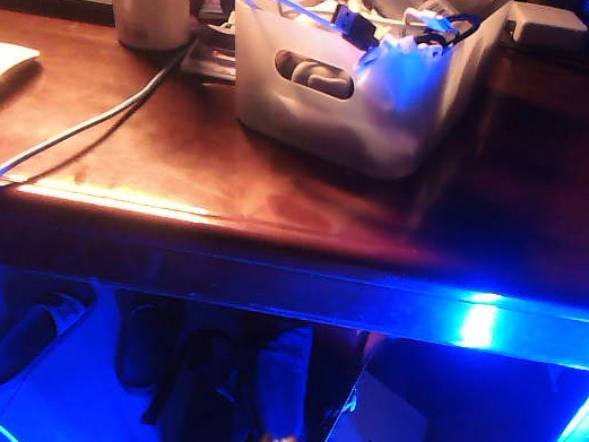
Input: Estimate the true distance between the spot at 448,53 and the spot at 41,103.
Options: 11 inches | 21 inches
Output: 11 inches
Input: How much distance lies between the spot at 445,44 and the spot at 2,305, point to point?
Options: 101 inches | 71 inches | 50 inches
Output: 50 inches
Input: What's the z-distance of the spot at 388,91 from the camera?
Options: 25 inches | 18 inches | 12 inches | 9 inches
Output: 12 inches
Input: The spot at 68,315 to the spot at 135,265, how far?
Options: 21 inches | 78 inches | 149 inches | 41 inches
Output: 41 inches
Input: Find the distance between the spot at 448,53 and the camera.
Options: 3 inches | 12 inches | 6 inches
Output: 12 inches
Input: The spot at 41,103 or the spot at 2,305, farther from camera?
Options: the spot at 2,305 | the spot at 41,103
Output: the spot at 2,305
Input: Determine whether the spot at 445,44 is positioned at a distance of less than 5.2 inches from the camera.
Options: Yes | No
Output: No
